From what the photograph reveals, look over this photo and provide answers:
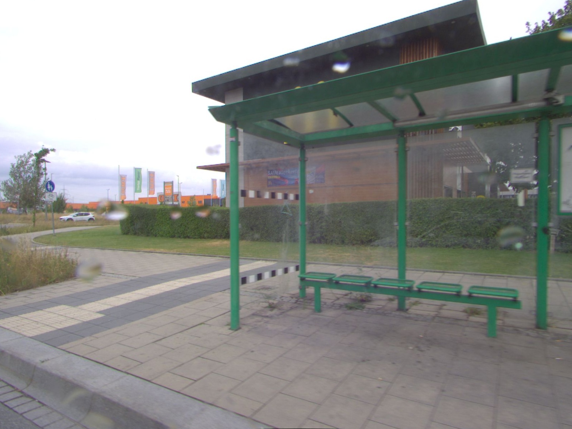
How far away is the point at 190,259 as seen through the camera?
32.2 ft

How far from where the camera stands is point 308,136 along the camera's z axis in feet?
16.6

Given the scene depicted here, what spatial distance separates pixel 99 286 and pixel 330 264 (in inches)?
185

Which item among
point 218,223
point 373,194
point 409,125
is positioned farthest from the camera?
point 373,194

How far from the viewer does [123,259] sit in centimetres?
1020

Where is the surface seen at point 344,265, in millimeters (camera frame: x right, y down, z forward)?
(1307, 1097, 7826)

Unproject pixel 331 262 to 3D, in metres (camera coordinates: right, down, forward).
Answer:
(1.07, 1.08, 8.26)

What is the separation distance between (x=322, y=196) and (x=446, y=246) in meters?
9.71

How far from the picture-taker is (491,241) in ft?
31.0

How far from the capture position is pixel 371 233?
36.8 ft

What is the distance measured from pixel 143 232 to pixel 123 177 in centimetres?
5008

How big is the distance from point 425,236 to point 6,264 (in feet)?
32.8

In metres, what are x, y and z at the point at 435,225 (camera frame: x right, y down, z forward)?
(4.41, 0.32, 10.17)

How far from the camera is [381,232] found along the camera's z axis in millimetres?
11025

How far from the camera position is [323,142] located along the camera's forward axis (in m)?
5.04

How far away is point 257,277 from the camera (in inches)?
274

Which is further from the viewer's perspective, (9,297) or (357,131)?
(9,297)

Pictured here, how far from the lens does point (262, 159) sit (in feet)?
66.3

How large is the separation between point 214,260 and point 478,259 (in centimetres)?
649

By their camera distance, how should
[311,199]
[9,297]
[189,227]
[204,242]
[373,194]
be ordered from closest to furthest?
[9,297] → [204,242] → [189,227] → [373,194] → [311,199]

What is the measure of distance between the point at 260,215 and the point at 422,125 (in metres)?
10.0

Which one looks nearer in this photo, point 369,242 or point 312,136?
point 312,136
